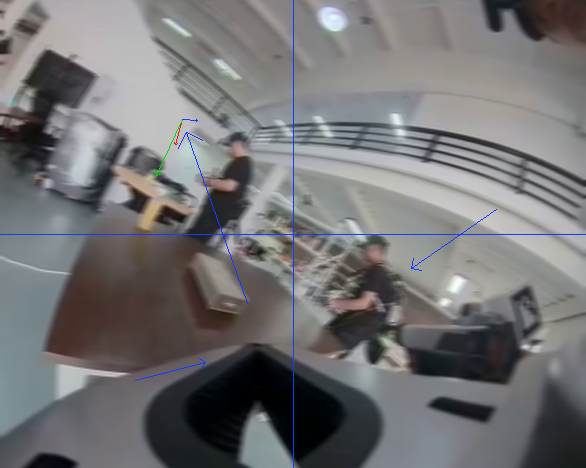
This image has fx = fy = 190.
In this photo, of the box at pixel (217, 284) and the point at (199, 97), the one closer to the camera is the box at pixel (217, 284).
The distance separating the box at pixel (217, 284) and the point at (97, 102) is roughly 4.04 m.
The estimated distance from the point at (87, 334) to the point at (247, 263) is 1.12 m.
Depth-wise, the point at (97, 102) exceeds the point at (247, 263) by 0.62 m.
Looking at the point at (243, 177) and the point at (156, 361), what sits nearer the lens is the point at (156, 361).
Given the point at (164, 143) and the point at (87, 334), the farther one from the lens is the point at (164, 143).
